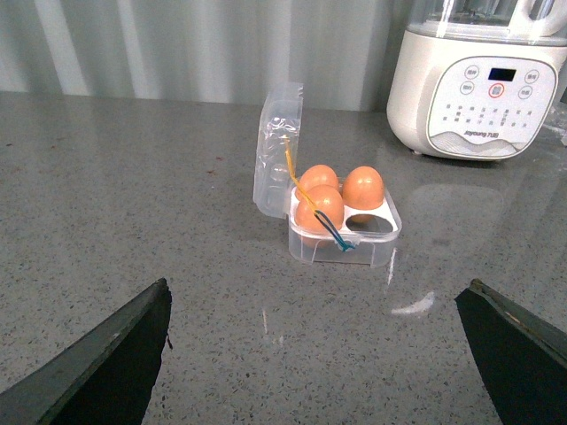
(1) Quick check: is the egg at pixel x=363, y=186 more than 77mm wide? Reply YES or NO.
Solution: NO
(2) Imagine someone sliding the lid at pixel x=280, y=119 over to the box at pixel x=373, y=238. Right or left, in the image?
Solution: Right
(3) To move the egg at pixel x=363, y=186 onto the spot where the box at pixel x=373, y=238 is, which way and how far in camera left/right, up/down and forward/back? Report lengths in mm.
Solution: 1mm to the right, 47mm down and 33mm back
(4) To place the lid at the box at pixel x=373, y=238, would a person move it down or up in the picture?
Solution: Down
